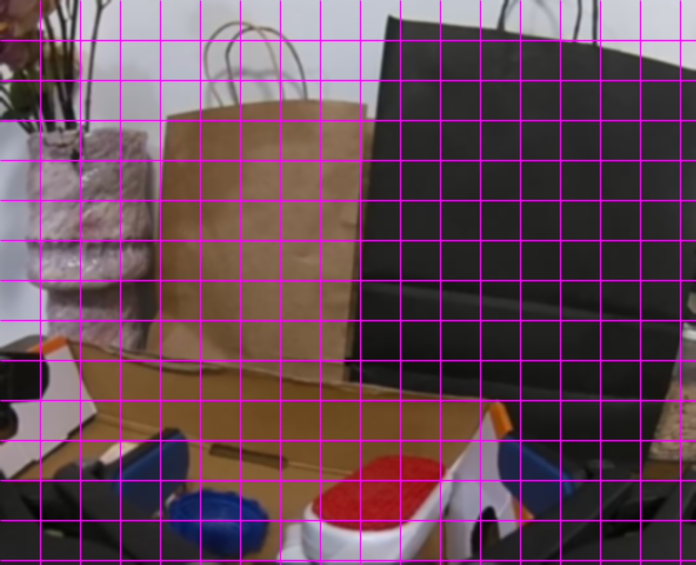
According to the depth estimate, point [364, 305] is 0.340 m from the camera.
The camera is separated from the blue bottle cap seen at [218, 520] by 0.223 m.
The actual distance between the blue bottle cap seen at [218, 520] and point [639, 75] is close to 0.400 m.
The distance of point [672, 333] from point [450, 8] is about 0.341 m.
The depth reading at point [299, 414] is 0.307 m.
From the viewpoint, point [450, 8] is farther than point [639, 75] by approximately 0.112 m.
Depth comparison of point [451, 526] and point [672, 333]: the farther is point [672, 333].
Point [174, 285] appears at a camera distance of 0.433 m.
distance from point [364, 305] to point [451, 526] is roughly 0.164 m
